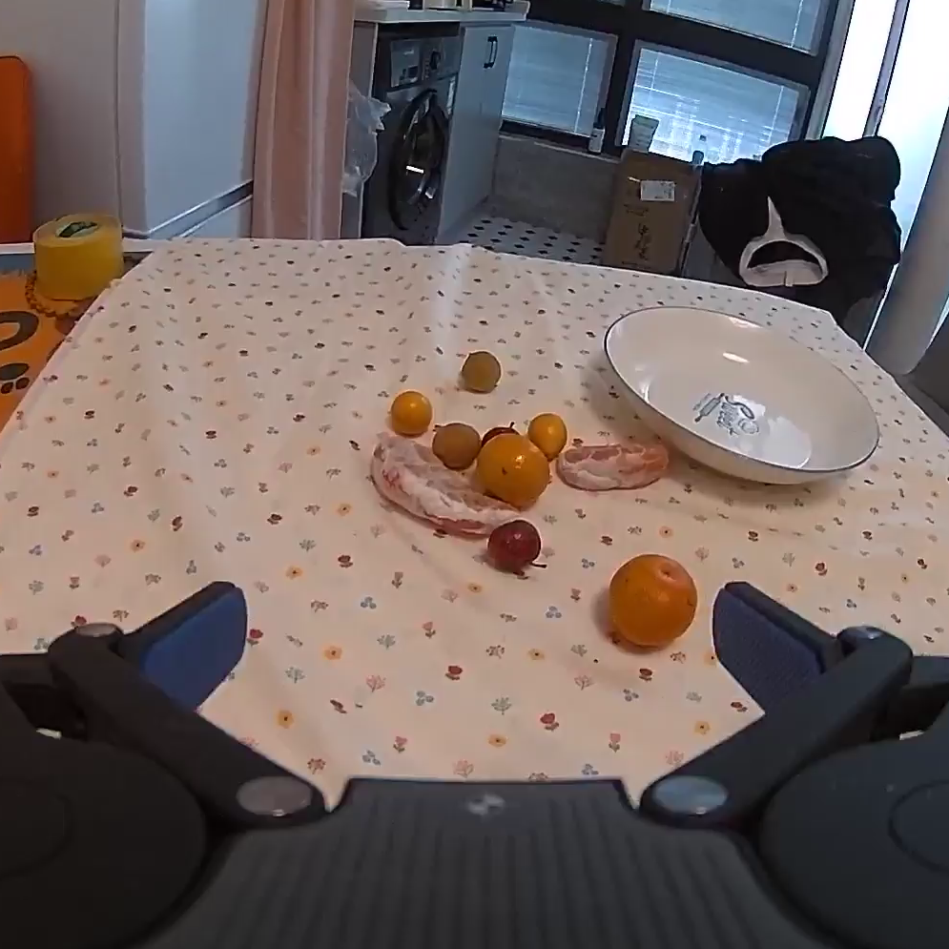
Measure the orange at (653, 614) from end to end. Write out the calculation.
Real size ≈ 4.3 cm
Endpoints: (653, 554), (653, 648)
Size in pixels = 648 − 554 = 94 px
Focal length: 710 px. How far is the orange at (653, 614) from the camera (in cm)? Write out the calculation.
Depth = focal length × real size ÷ size in pixels = 710 × 4.3 ÷ 94 = 32.5 cm
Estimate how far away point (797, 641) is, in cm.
10.4
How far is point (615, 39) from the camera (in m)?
2.568
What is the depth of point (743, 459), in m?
0.391
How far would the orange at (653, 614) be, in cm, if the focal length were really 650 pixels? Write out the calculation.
Depth = focal length × real size ÷ size in pixels = 650 × 4.3 ÷ 94 = 29.7 cm
